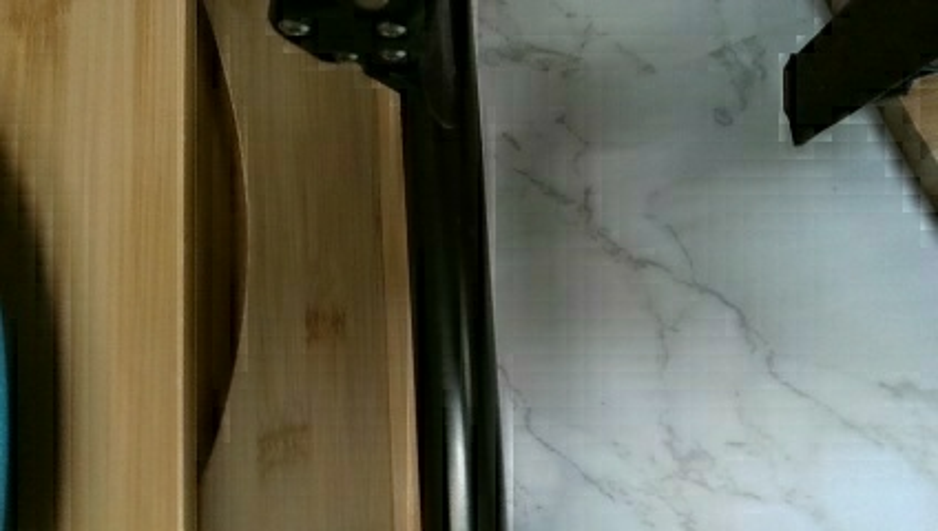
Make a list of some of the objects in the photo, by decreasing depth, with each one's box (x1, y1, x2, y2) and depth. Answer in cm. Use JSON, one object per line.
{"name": "black metal pole", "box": [403, 0, 507, 531], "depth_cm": 16.8}
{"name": "bamboo wooden shelf", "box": [0, 0, 418, 531], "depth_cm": 15.6}
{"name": "blue round object", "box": [0, 308, 11, 531], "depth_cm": 13.5}

